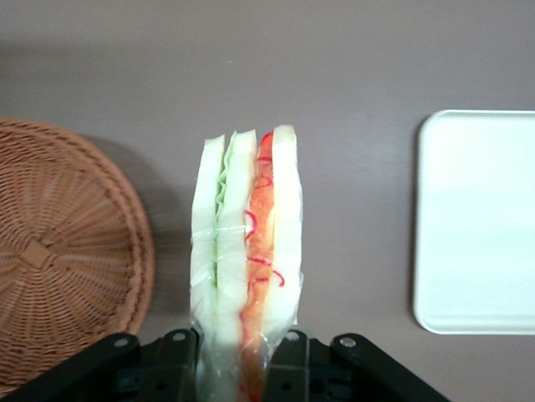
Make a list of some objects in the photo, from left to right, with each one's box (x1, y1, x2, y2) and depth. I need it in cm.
1. brown wicker basket: [0, 119, 155, 397], 37.1 cm
2. white tray: [414, 111, 535, 334], 39.0 cm

